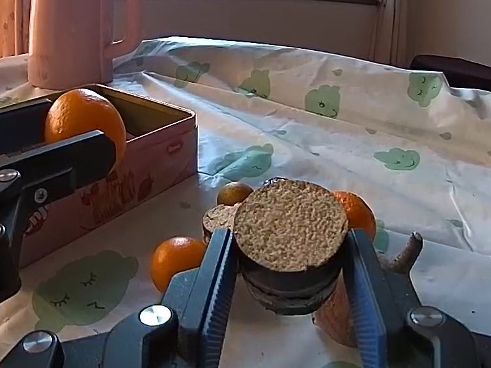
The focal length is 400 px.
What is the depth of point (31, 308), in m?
0.157
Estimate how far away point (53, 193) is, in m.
0.112
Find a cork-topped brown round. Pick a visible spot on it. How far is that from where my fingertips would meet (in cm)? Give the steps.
Where the fingertips would meet: at (289, 245), depth ~ 12.9 cm
Cork-topped brown round: at (290, 226), depth ~ 11.0 cm
Forward = object depth - fingertip depth = 11.0 - 12.9 = -1.9 cm
Right of the fingertips ~ 0.0 cm
Down from the fingertips ~ -1.1 cm
Straight-line distance = sqrt(forward**2 + right**2 + down**2) = sqrt((-1.9)**2 + 0.0**2 + (-1.1)**2) = 2.2 cm
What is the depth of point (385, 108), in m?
0.450
